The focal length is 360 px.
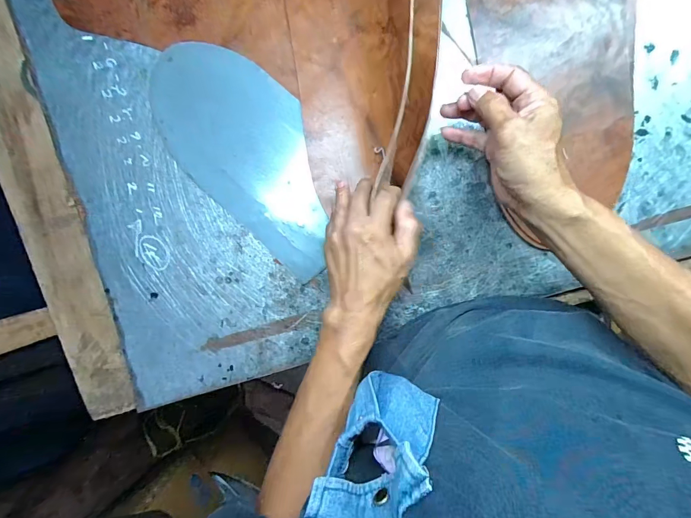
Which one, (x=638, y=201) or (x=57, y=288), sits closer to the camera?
(x=638, y=201)

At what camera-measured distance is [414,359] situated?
31.0 centimetres

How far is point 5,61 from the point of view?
42.8cm

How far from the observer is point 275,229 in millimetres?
434

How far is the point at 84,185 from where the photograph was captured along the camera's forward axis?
435mm

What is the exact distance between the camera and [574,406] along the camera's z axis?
22.8cm

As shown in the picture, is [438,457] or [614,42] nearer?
[438,457]

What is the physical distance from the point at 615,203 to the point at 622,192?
0.014 meters

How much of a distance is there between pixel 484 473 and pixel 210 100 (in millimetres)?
448

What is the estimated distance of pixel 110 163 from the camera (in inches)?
17.12

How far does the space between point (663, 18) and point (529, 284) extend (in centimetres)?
31.9

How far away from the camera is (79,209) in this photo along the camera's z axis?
438mm

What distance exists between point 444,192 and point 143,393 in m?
0.448

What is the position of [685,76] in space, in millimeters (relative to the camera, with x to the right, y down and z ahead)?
(371, -198, 391)

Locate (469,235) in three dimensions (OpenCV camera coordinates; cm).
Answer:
(14.6, -2.8, 42.2)

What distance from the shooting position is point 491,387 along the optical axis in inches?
10.16

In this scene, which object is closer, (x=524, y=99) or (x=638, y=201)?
(x=524, y=99)

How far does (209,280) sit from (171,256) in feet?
0.184

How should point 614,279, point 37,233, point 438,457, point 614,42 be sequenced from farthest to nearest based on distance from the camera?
1. point 37,233
2. point 614,42
3. point 614,279
4. point 438,457

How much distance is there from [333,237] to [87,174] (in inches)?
12.58

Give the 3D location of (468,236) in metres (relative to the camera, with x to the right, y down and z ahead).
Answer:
(0.144, -0.026, 0.423)

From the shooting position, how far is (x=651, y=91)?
39.5cm

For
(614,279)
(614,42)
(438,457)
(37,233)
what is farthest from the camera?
(37,233)
